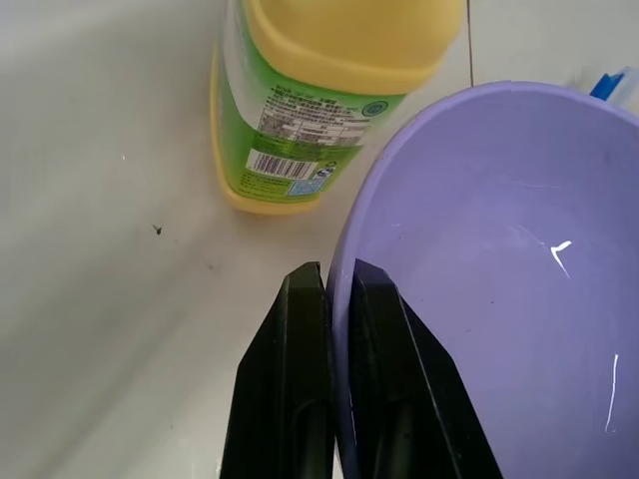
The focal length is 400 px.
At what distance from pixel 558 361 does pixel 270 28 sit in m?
0.141

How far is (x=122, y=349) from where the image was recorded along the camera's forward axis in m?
0.186

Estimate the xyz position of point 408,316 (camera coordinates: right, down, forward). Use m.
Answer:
(0.017, 0.014, 0.071)

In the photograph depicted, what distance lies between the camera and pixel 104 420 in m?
0.175

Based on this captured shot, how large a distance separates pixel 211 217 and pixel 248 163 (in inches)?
2.24

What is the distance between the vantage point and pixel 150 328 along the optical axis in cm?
19.2

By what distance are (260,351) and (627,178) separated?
0.444 feet

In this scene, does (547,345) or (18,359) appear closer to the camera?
(547,345)

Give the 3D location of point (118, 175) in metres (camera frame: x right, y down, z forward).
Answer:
(-0.105, -0.034, 0.210)

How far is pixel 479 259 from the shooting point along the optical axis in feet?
0.434

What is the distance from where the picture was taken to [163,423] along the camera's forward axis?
18.1 centimetres

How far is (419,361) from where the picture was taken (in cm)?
6.4

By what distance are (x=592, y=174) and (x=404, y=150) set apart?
0.270ft

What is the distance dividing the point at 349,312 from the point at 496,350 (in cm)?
7.7

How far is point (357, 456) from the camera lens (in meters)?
0.068

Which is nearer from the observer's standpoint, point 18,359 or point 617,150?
point 617,150

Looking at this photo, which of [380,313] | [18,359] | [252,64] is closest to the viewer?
[380,313]

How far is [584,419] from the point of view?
0.435 feet

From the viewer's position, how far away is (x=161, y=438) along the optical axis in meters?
0.179

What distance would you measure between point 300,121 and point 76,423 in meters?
0.162

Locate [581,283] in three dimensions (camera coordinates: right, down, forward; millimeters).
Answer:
(98, 16, 143)

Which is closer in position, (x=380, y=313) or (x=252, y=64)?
(x=380, y=313)

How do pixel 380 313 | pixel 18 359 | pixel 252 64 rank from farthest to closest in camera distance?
pixel 18 359, pixel 252 64, pixel 380 313
